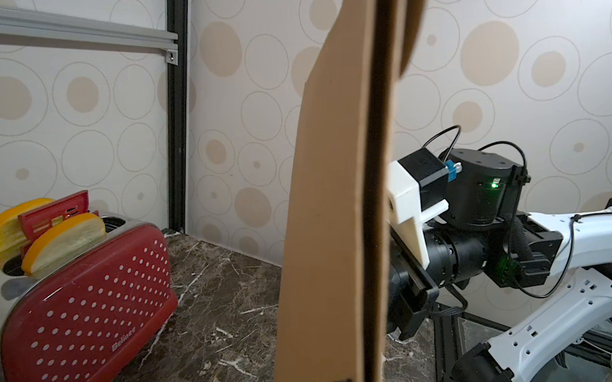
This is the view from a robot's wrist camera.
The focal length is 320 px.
Estimate the extra distance from the camera to the spot at (x=144, y=377) compared with the spot at (x=533, y=222). No need to be exact. Use a full sentence. Answer: The spot at (x=144, y=377) is more remote from the camera than the spot at (x=533, y=222) by 6 inches.
Can you tell how far the red toaster at (x=86, y=297) is from the camera? No need to be exact. Use a full sentence. Answer: The red toaster at (x=86, y=297) is at a depth of 17 inches.
For this image, determine the depth of the spot at (x=192, y=286). No need to be exact. Tell me briefly. Answer: The spot at (x=192, y=286) is at a depth of 28 inches.
What's the depth of the spot at (x=283, y=73) in this frame? No need to be exact. Use a full sentence. Answer: From where the picture was taken, the spot at (x=283, y=73) is about 29 inches away.
